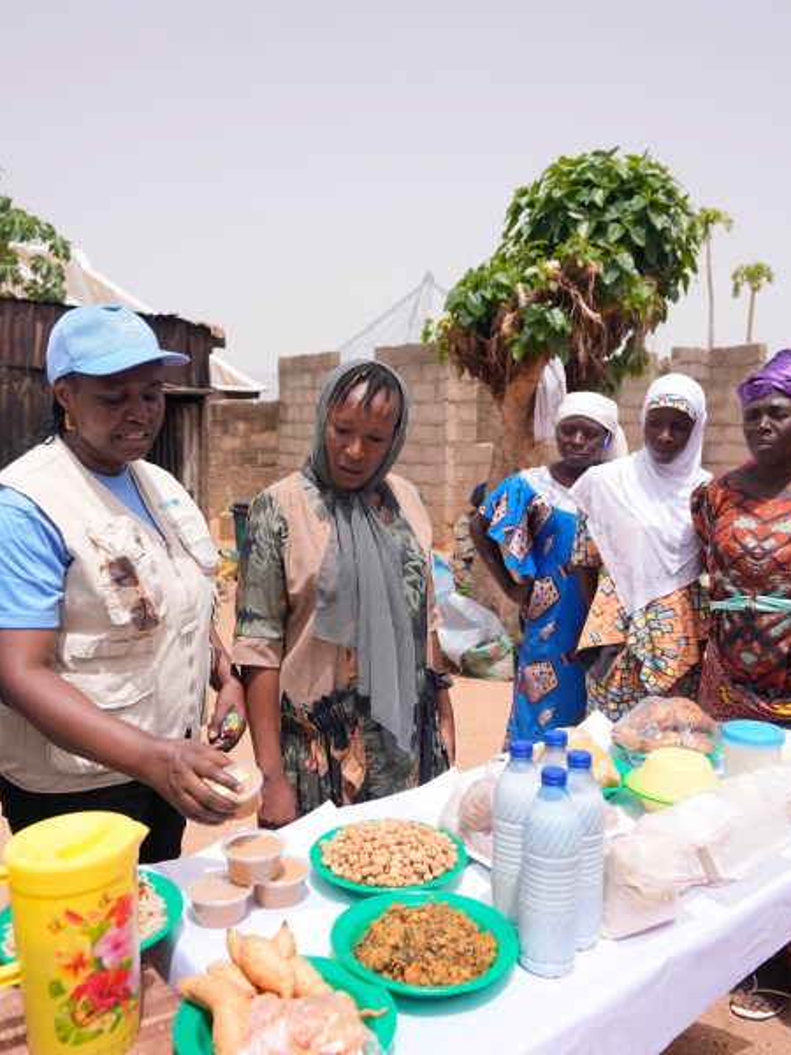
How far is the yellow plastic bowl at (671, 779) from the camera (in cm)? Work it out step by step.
Opposite edges: (633, 793), (706, 756)
Physical size ≈ 19.4 cm
Size in the image = √((706 − 633)² + (793 − 756)²) = 82 px
Focal length ≈ 870 px
Distance = focal length × physical size / size in the image = 870 × 19.4 / 82 = 205.8 cm
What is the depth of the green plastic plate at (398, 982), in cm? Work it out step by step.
Opposite edges: (331, 947), (518, 947)
Physical size ≈ 31.6 cm
Size in the image = 518 − 331 = 187 px
Distance = focal length × physical size / size in the image = 870 × 31.6 / 187 = 147.0 cm
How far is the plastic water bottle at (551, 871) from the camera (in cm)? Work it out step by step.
Opposite edges: (551, 765), (546, 978)
Physical size ≈ 34.8 cm
Size in the image = √((551 − 546)² + (978 − 765)²) = 213 px
Distance = focal length × physical size / size in the image = 870 × 34.8 / 213 = 142.1 cm
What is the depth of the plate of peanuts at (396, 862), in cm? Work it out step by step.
Opposite edges: (311, 864), (464, 848)
Physical size ≈ 30.0 cm
Size in the image = √((464 − 311)² + (864 − 848)²) = 154 px
Distance = focal length × physical size / size in the image = 870 × 30.0 / 154 = 169.5 cm
